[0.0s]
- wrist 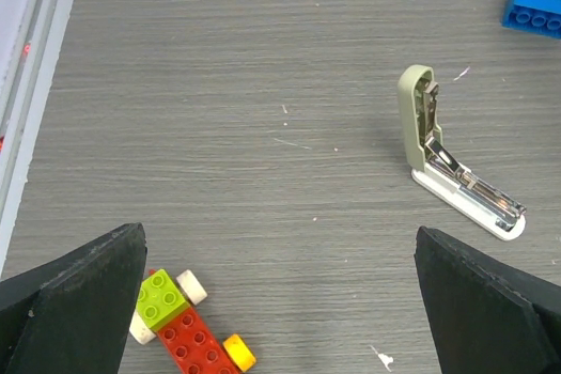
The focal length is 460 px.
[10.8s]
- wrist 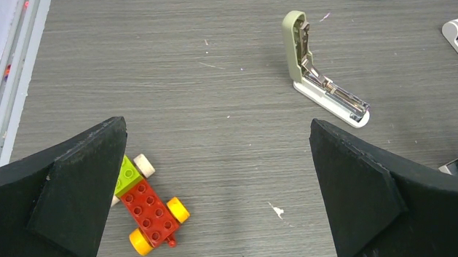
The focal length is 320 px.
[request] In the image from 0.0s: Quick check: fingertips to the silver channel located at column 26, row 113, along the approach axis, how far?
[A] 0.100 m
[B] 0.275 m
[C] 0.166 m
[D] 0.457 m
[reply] [B] 0.275 m
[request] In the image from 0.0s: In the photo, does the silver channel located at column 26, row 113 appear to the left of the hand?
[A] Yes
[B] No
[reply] [A] Yes
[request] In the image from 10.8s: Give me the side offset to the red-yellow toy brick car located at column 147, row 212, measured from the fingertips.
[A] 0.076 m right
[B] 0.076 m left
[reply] [B] 0.076 m left
